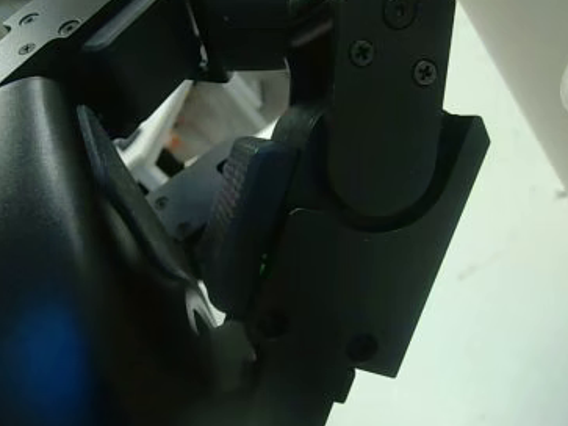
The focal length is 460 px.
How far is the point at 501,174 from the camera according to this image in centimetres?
27.4

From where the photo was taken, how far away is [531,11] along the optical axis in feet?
0.337

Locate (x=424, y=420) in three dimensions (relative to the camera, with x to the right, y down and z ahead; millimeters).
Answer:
(56, 84, 199)

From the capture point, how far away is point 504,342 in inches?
7.98

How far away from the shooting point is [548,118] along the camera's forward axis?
12.7cm

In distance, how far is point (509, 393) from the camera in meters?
0.187

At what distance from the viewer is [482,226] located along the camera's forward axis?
256 millimetres

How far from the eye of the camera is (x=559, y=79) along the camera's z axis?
113 mm

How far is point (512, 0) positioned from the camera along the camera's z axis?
10.4 cm

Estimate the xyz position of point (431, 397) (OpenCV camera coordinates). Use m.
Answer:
(0.060, 0.076, 0.205)

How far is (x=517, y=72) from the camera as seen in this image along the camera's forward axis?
12.1cm
